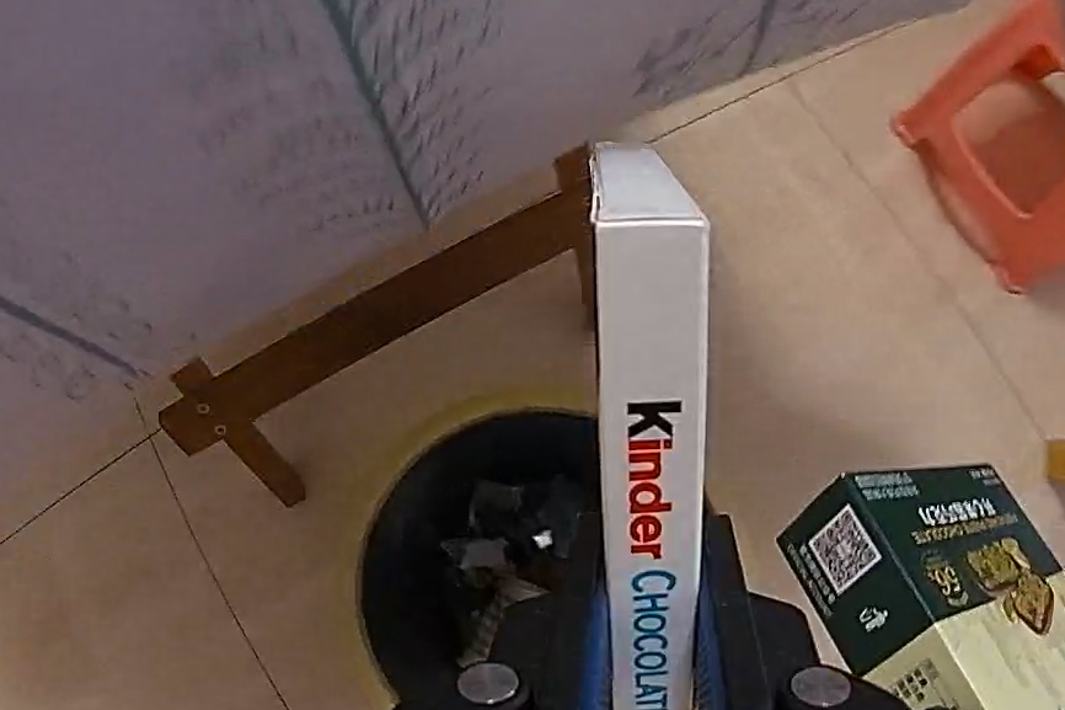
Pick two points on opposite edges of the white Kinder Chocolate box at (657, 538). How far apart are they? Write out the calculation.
Actual span: about 1.3 cm
Endpoints: (603, 541), (703, 537)
Span in pixels = sqrt((703 - 603)^2 + (541 - 537)^2) = 100 px
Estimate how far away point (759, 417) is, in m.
0.707
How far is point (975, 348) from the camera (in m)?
0.759
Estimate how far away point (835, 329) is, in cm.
74.3
